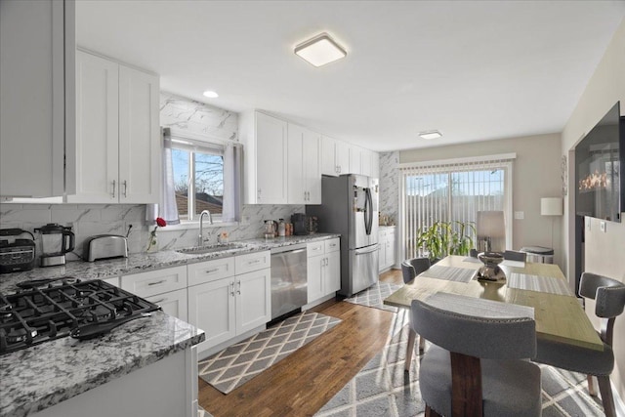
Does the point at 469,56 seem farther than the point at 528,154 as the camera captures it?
No

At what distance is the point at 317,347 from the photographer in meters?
2.79

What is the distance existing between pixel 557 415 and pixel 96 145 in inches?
143

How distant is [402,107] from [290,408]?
309cm

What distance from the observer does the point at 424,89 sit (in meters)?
2.86

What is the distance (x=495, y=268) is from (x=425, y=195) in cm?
379

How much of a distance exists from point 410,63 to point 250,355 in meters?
2.80

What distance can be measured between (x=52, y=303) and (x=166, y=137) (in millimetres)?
2086

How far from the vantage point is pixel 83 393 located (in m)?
0.74

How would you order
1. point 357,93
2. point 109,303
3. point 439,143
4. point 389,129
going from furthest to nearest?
point 439,143, point 389,129, point 357,93, point 109,303

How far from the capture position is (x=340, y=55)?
2107mm

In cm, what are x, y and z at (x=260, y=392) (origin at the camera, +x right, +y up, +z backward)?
(-38, -132, -214)

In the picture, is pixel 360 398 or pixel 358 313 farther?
pixel 358 313

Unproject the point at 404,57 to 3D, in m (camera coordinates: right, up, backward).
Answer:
(0.70, 1.14, -2.24)

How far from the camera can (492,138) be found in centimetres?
495

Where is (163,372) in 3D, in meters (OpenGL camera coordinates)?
(-0.45, -0.49, -0.90)

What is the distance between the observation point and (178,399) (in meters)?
0.93

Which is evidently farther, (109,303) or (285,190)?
(285,190)

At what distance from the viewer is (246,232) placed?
3758mm

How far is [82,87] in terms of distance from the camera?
212 cm

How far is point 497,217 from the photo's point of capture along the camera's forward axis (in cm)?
268

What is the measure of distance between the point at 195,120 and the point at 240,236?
1429 mm

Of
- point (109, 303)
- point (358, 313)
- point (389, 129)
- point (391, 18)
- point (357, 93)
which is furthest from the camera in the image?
point (389, 129)
